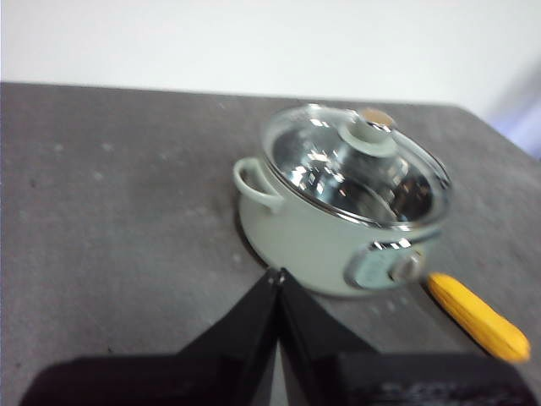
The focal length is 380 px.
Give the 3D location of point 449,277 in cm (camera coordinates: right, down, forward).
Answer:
(22.4, 9.7, 50.1)

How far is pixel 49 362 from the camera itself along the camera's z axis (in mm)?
337

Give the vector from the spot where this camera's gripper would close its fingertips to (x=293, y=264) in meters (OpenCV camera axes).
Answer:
(0.019, 0.041, 0.293)

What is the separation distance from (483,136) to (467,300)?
654 millimetres

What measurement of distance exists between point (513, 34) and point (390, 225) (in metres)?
0.965

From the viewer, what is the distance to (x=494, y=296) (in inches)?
21.33

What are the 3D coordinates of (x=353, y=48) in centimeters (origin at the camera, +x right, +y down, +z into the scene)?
(17.5, -35.2, 87.5)

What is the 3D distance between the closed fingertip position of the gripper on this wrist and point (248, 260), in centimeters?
35.2

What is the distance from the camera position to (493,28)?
98.9 centimetres

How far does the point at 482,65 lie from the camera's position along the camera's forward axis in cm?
107.4

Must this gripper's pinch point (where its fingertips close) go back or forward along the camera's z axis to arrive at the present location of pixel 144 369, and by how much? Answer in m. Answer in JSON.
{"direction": "back", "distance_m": 0.078}

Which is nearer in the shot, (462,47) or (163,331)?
(163,331)

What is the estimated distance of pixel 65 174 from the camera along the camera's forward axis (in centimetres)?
51.5

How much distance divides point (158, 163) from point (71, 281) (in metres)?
0.232

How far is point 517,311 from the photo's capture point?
531 mm

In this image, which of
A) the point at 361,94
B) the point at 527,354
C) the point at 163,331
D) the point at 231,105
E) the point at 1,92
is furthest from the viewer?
the point at 361,94

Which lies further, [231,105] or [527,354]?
[231,105]

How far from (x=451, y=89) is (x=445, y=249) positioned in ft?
2.231

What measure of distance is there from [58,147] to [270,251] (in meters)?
0.352

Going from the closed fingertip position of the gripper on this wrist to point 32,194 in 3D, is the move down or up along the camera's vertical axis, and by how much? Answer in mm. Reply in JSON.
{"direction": "up", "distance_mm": 38}

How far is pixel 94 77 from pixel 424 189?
1.979 ft

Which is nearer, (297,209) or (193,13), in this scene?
(297,209)

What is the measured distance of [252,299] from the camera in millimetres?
104

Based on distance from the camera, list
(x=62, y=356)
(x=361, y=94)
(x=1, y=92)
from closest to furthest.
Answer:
(x=62, y=356) → (x=1, y=92) → (x=361, y=94)

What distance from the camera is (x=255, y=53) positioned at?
794 millimetres

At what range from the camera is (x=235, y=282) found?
1.477ft

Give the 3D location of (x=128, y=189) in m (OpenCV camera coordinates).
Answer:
(-0.202, -0.020, 0.524)
